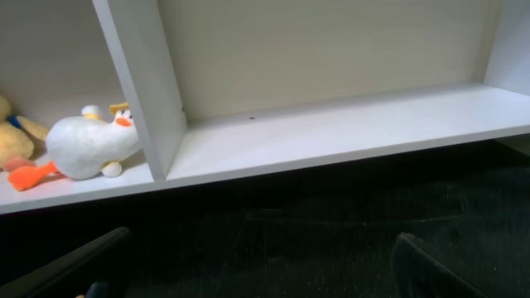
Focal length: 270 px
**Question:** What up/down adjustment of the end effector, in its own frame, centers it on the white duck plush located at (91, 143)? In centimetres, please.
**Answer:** Go 6.0 centimetres down.

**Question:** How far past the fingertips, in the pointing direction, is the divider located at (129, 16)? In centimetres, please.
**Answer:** Looks like 21.9 centimetres.

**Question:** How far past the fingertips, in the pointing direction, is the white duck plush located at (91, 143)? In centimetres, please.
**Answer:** Looks like 19.0 centimetres.

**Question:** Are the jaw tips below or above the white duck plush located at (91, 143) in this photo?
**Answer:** In the photo, the jaw tips are below the white duck plush located at (91, 143).

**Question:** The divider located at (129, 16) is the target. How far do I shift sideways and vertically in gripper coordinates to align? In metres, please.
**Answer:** Go 0.136 metres to the left and 0.065 metres up.

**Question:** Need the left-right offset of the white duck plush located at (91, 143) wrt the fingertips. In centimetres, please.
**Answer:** About 19.4 centimetres to the left.

